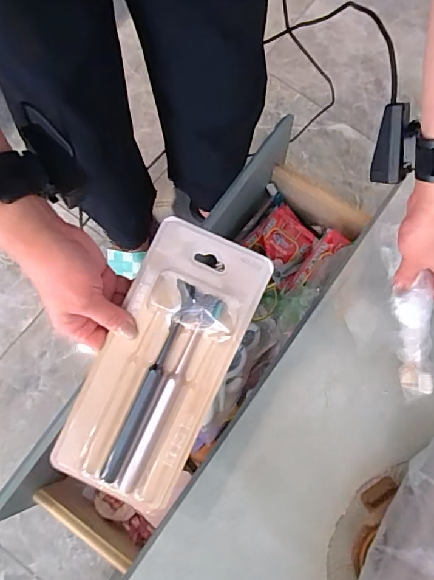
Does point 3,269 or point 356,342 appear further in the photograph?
point 3,269

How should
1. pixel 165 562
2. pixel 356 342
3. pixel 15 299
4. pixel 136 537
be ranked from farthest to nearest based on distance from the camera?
pixel 15 299 → pixel 136 537 → pixel 356 342 → pixel 165 562

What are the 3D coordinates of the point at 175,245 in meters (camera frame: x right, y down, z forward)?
(-0.037, -0.039, 0.398)

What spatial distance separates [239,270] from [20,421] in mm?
733

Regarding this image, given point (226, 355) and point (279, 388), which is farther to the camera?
point (279, 388)

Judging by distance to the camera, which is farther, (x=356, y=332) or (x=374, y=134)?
(x=374, y=134)

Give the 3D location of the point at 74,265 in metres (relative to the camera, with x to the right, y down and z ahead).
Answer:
(-0.110, -0.018, 0.350)

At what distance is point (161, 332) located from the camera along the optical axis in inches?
15.38

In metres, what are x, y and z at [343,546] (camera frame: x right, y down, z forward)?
(0.122, 0.245, 0.428)

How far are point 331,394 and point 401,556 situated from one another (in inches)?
6.38

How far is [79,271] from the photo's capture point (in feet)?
1.16

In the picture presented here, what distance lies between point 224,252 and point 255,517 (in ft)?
0.89

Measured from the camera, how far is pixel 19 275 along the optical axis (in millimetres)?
1031

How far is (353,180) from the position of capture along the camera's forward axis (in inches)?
42.98

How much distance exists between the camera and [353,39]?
1184mm

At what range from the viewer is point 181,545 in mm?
453

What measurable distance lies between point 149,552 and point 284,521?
13.7 cm

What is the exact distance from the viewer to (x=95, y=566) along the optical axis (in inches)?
34.02

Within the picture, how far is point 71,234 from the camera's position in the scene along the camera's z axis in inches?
14.41

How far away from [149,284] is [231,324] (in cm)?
8.1

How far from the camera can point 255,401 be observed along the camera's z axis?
1.610 ft

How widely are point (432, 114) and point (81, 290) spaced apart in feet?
1.01

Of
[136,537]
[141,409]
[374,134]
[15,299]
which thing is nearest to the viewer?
[141,409]
